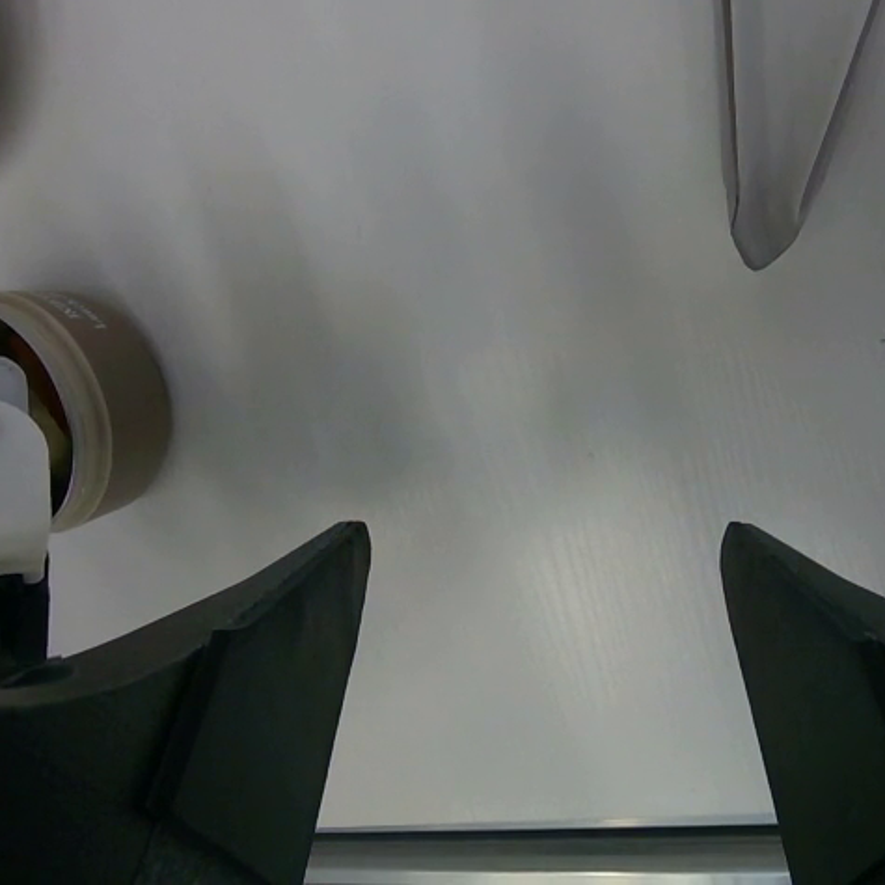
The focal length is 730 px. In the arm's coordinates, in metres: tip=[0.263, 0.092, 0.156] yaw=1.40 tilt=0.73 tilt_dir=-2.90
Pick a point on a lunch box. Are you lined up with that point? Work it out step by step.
Lunch box: at (108, 412)
Where the gripper would land if lowered straight down: (675, 421)
Gap right in the picture ≈ -0.245 m
Gap up in the picture ≈ -0.001 m
Picture right, in the arm's axes = (cos(yaw), sin(yaw)) = (cos(1.40), sin(1.40)) = (0.170, 0.985)
Picture up, in the arm's axes = (-sin(yaw), cos(yaw)) = (-0.985, 0.170)
Move = gap right × picture right + gap up × picture up = -0.245 × (0.170, 0.985) + (-0.001) × (-0.985, 0.170) = (-0.041, -0.241) m
New position = tip + move = (0.263, 0.092) + (-0.041, -0.241) = (0.222, -0.149) m
Distance to move = √((-0.041)² + (-0.241)²) = 0.244 m
Lined up (within 0.02 m)? 0.244 ≥ 0.02, so no
